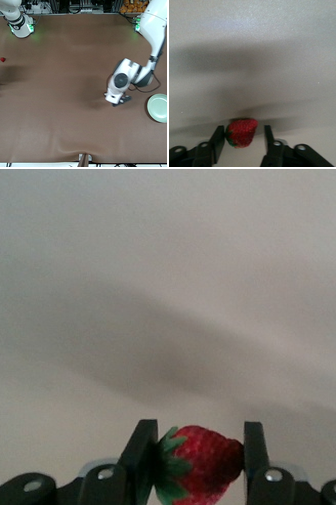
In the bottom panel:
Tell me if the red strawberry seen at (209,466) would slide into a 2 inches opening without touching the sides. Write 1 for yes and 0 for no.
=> 1
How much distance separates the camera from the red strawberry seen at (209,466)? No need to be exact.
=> Depth: 5 inches.
